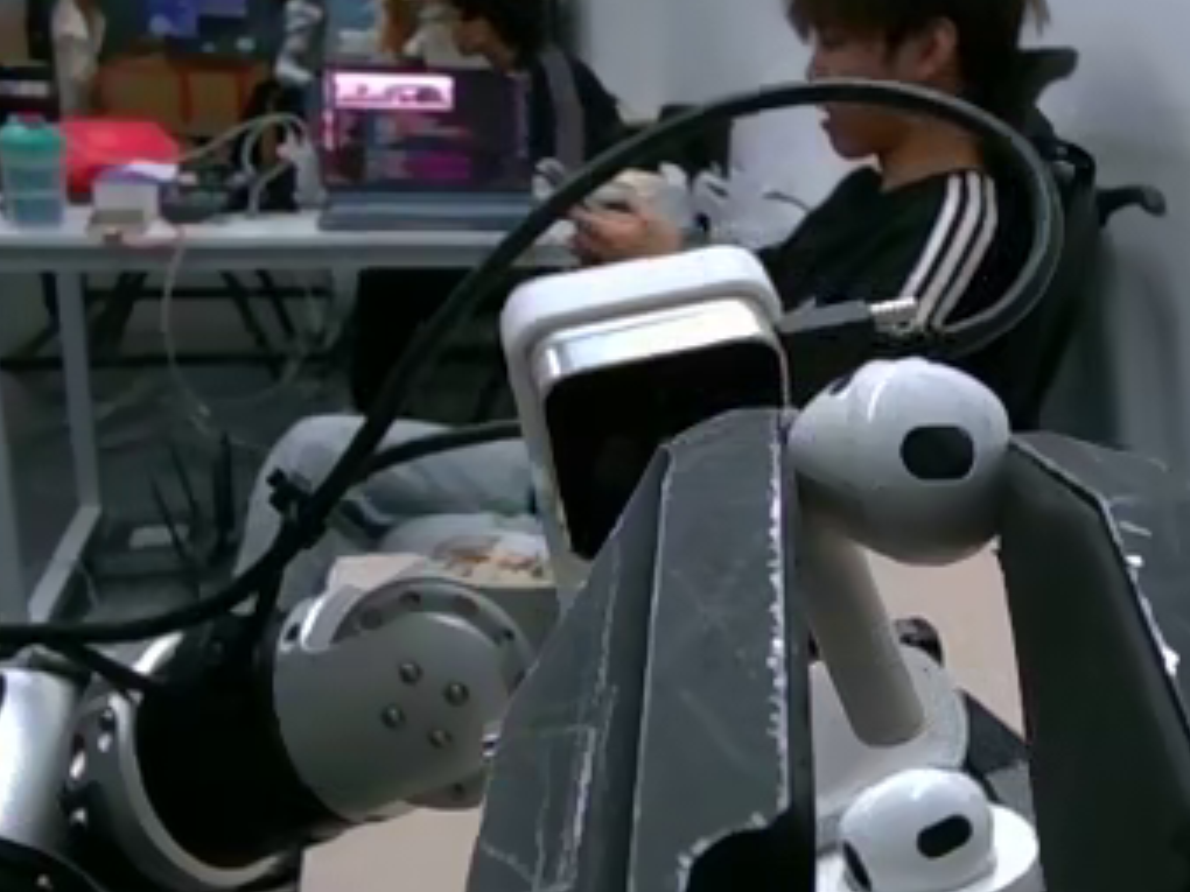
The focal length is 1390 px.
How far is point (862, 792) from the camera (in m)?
0.173
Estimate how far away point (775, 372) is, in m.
0.234
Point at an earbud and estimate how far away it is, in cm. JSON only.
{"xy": [904, 442], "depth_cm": 9.8}
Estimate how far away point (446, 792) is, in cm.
33.1
